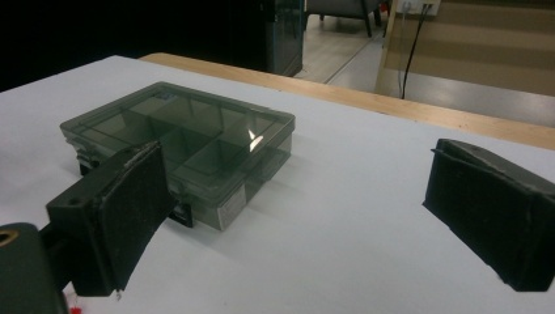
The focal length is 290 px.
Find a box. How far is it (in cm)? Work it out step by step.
Pixel: (223, 135)
Endpoints: (64, 122), (273, 176)
Span in pixels = sqrt((273 - 64)**2 + (176 - 122)**2) = 216 px
Real span ~ 22.2 cm
Distance from the camera = focal length * real span / span in pixels = 290 * 22.2 / 216 = 29.8 cm
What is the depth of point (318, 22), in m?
3.838
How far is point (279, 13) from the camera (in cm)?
179.4
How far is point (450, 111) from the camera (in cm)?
42.8
